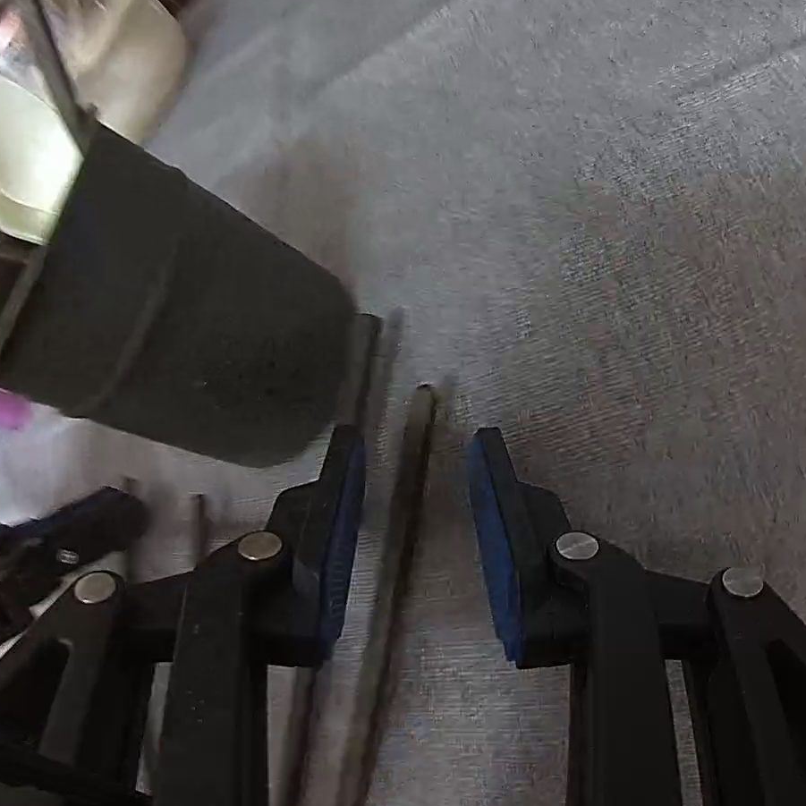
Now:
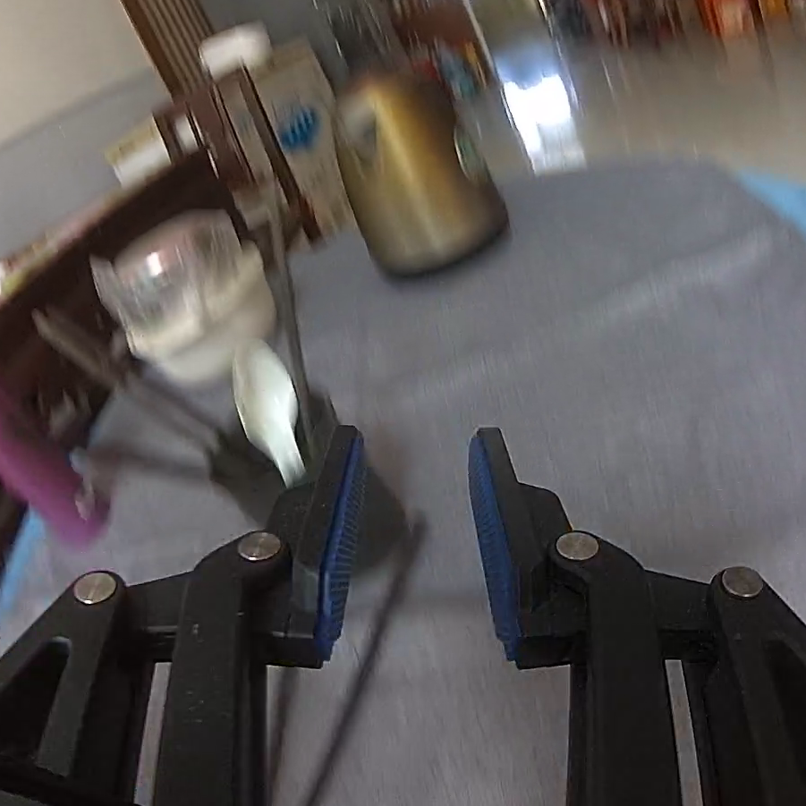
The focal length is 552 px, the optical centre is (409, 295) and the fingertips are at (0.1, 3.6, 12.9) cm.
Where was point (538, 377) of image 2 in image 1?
[565, 3]
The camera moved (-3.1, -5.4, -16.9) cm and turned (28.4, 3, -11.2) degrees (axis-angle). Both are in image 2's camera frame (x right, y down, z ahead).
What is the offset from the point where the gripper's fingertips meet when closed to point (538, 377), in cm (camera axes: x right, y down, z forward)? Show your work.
In image 1: (565, 3)
Lens distortion: too large to triangulate
Depth by eye: about 37.4 cm
Right of the camera: about 9.0 cm
Down from the camera: about 5.8 cm
From the fingertips = (right, down, depth) - fingertips = (9.0, 5.8, 37.4) - (0.1, 3.6, 12.9) = (8.9, 2.2, 24.5) cm
Would closing now pinch that exact spot? no
